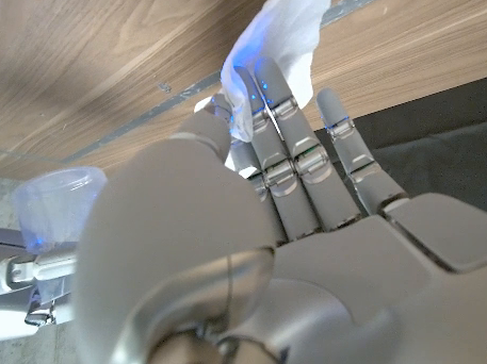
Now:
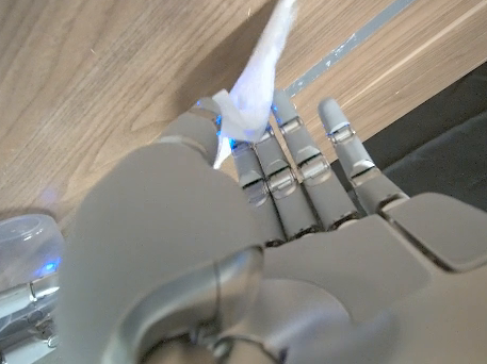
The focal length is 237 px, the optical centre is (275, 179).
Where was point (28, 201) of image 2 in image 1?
[82, 41]
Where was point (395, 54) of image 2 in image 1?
out of view
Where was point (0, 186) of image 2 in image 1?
[56, 12]
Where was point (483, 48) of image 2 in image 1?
out of view
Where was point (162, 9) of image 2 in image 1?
out of view
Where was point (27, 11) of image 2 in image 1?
out of view
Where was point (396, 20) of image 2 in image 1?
out of view
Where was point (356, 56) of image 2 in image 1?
out of view
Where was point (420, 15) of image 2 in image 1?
out of view
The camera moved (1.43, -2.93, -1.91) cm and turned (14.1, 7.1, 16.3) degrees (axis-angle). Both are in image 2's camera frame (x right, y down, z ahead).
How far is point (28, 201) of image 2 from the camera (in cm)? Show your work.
In image 1: (82, 41)
Lens distortion: small, but non-square pixels can throw off triangulation
Depth by eye ≈ 25.5 cm
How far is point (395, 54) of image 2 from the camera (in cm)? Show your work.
In image 1: out of view, so can't triangulate
Depth by eye ≈ 30.6 cm
